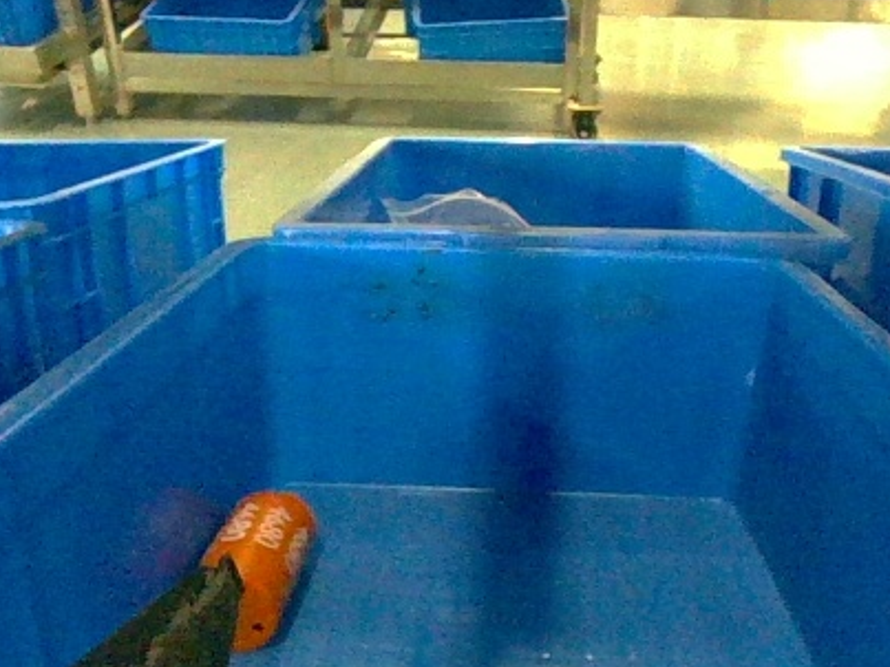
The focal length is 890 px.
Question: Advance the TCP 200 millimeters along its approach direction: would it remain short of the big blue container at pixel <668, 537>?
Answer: Yes

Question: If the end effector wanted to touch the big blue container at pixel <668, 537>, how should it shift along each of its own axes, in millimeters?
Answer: 89 millimeters to the right, then 259 millimeters down, then 325 millimeters forward

